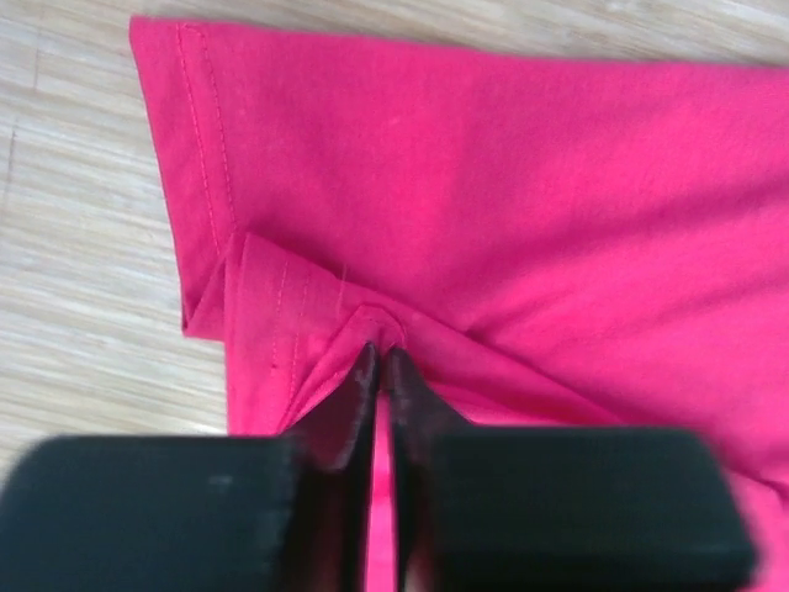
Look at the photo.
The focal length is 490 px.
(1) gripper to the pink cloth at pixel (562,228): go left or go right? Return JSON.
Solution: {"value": "right"}
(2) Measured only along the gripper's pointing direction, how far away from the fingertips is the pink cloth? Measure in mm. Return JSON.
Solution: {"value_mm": 31}
